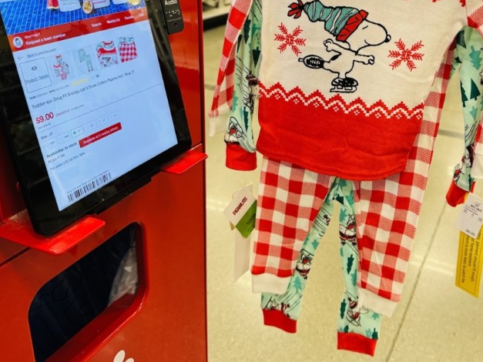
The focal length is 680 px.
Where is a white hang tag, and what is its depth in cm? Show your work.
Position in the image: (473, 215)
Endpoints: (467, 233), (478, 196)
Span in pixels = √((478 - 467)² + (233 - 196)²) = 39 px
True span ≈ 5.2 cm
Depth = focal length × true span / span in pixels = 680 × 5.2 / 39 = 90.7 cm
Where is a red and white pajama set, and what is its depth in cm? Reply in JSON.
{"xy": [361, 68], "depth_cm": 87.4}
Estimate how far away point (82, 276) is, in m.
0.841
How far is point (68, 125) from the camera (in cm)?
62.9
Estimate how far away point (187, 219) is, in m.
0.847
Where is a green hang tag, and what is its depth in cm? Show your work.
Position in the image: (242, 212)
Endpoints: (243, 188), (243, 236)
Span in pixels = 236 - 188 = 48 px
True span ≈ 7.3 cm
Depth = focal length × true span / span in pixels = 680 × 7.3 / 48 = 103.4 cm
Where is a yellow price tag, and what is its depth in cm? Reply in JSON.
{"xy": [472, 257], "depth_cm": 94.1}
